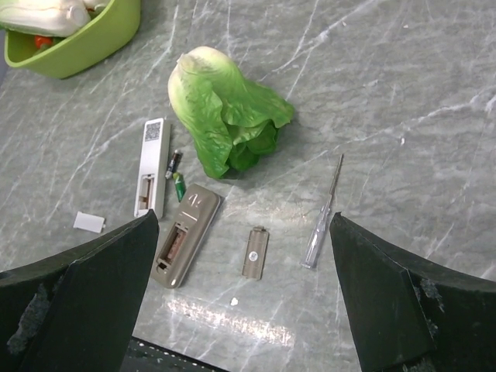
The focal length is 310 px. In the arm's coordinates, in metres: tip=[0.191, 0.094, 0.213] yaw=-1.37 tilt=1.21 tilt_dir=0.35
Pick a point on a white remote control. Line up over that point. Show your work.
White remote control: at (152, 167)
Going straight down, the gripper lands at: (323, 253)
Error right in the picture ≈ -0.226 m
Error up in the picture ≈ 0.126 m
Picture right, in the arm's axes = (cos(yaw), sin(yaw)) = (cos(-1.37), sin(-1.37)) = (0.199, -0.980)
Picture up, in the arm's axes = (-sin(yaw), cos(yaw)) = (0.980, 0.199)
Move = error right · picture right + error up · picture up = -0.226 · (0.199, -0.980) + 0.126 · (0.980, 0.199) = (0.079, 0.247) m
Goal = tip + move = (0.191, 0.094) + (0.079, 0.247) = (0.270, 0.341) m
Distance to move = √(0.079² + 0.247²) = 0.259 m
Already lined up (within 0.02 m)? 0.259 ≥ 0.02, so no
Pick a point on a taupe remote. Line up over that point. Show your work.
Taupe remote: at (184, 234)
Going straight down, the gripper lands at: (323, 253)
Error right in the picture ≈ -0.167 m
Error up in the picture ≈ 0.028 m
Picture right, in the arm's axes = (cos(yaw), sin(yaw)) = (cos(-1.37), sin(-1.37)) = (0.199, -0.980)
Picture up, in the arm's axes = (-sin(yaw), cos(yaw)) = (0.980, 0.199)
Move = error right · picture right + error up · picture up = -0.167 · (0.199, -0.980) + 0.028 · (0.980, 0.199) = (-0.006, 0.169) m
Goal = tip + move = (0.191, 0.094) + (-0.006, 0.169) = (0.185, 0.263) m
Distance to move = √((-0.006)² + 0.169²) = 0.169 m
Already lined up (within 0.02 m)? 0.169 ≥ 0.02, so no
